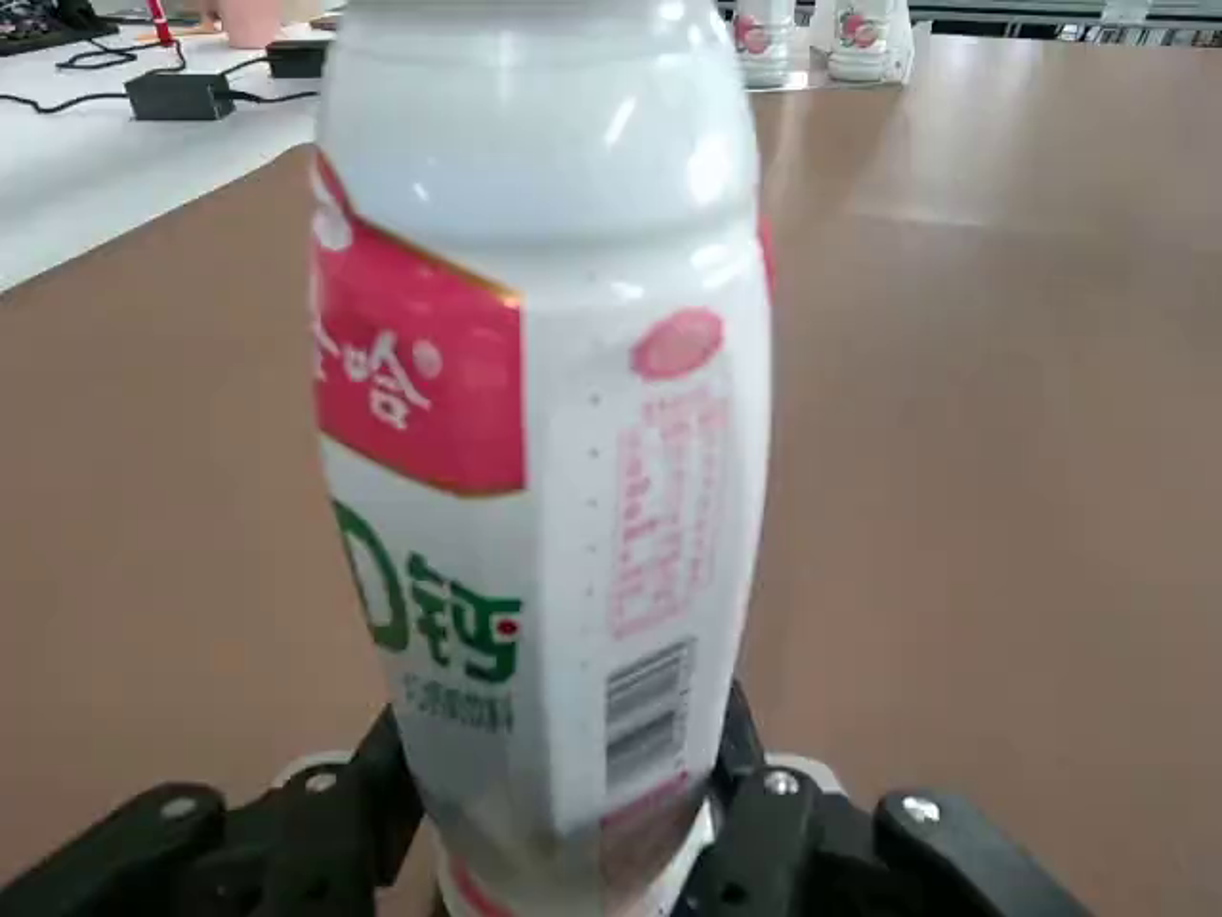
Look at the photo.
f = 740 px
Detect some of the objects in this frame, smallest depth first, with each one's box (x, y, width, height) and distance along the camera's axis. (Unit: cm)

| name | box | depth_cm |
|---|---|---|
| black power adapter | [124, 73, 111, 47] | 71.4 |
| black power adapter | [265, 38, 65, 40] | 85.3 |

